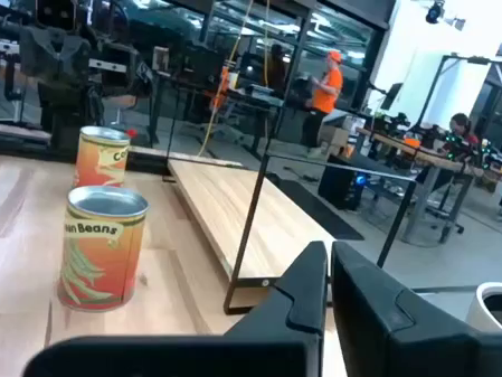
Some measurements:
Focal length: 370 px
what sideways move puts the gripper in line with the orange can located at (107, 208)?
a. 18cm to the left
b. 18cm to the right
a
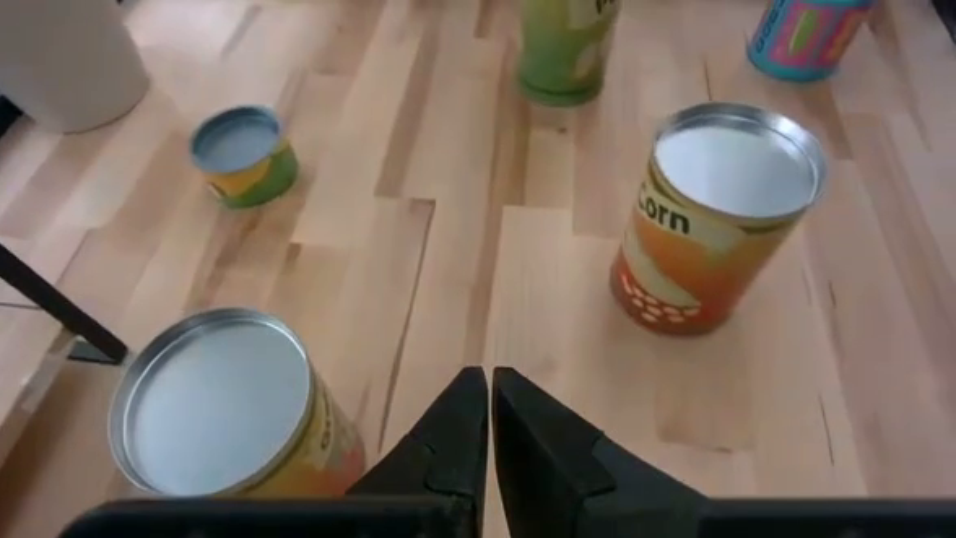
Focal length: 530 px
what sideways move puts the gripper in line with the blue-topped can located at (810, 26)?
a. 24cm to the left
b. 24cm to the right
b
